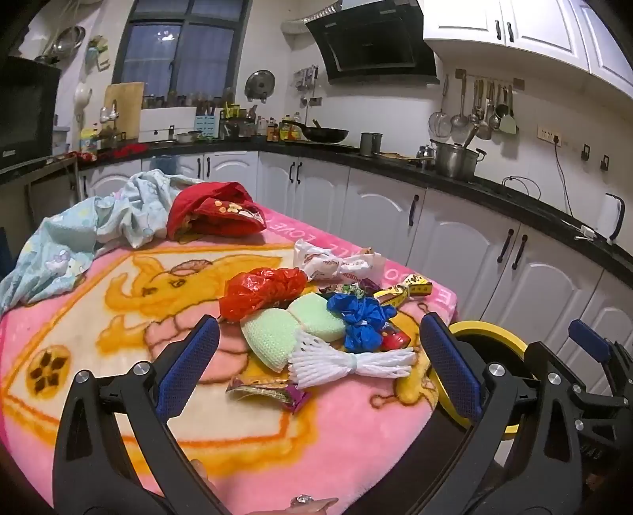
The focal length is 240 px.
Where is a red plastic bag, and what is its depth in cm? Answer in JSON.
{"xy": [253, 290], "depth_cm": 27.3}
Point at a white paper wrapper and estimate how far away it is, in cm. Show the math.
Position in the image: (317, 262)
Endpoints: (293, 257), (383, 273)
Apparent size = sqrt((383 - 293)^2 + (273 - 257)^2) = 91 px
Real size ≈ 15.3 cm
Depth = focal length * real size / apparent size = 240 * 15.3 / 91 = 40.4 cm
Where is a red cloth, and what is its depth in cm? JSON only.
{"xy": [207, 208], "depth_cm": 46.9}
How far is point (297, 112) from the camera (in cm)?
195.1
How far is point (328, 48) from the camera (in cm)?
133.7
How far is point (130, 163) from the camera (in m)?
1.026
